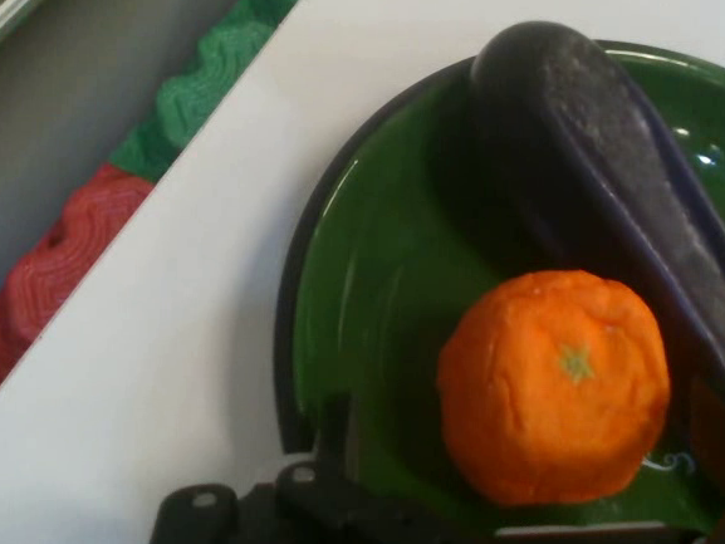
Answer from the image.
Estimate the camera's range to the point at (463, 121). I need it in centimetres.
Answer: 24.7 cm
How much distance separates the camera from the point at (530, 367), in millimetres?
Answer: 187 mm
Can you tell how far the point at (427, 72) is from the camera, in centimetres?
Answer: 28.5 cm
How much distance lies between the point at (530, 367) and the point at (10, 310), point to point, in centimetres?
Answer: 34.1 cm
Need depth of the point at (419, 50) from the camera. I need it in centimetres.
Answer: 28.9 cm
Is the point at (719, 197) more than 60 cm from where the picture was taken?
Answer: No
